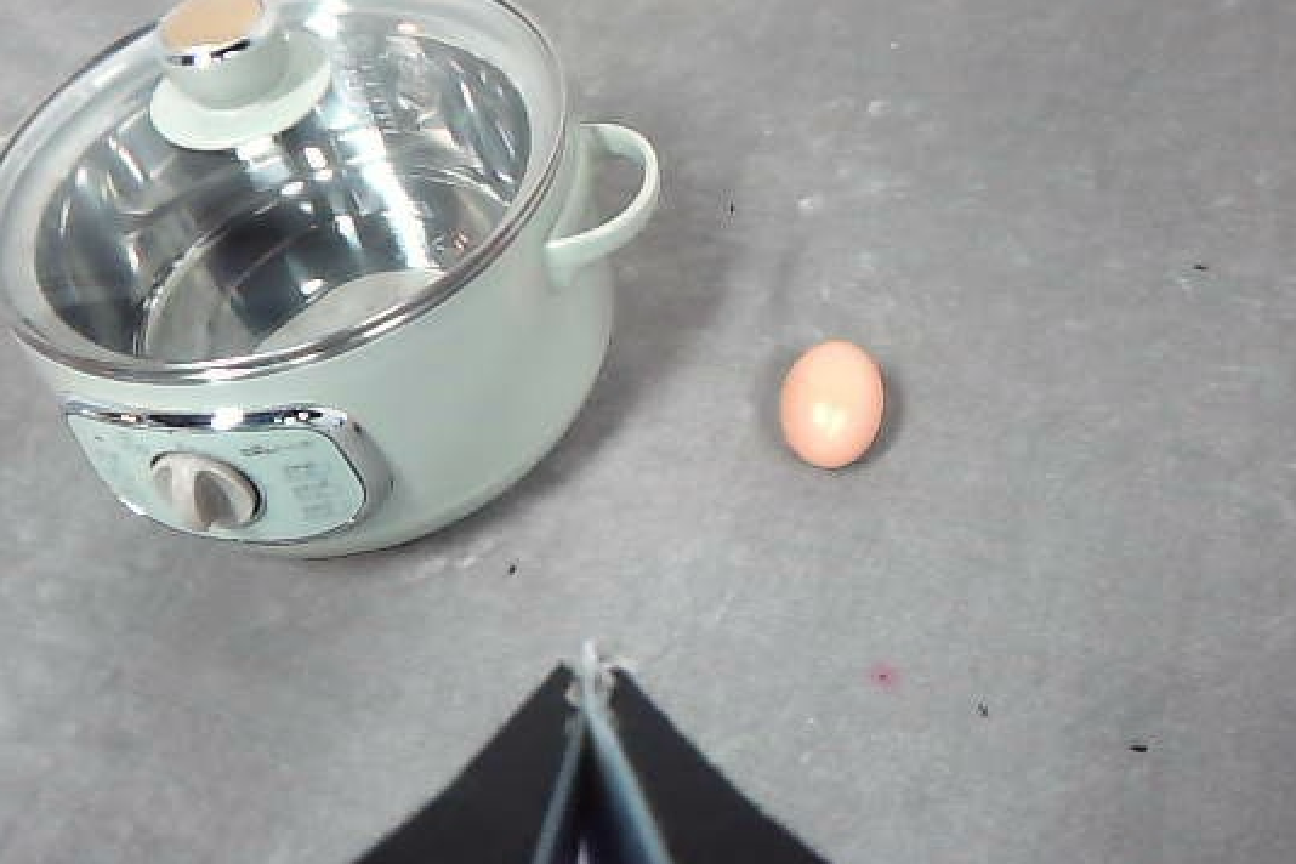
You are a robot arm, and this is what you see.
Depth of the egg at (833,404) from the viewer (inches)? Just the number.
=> 17.7
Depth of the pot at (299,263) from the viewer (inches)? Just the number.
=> 21.1
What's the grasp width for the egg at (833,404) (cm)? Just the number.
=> 4.4
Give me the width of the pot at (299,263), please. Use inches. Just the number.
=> 8.8
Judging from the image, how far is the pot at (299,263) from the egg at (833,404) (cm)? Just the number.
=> 26.8
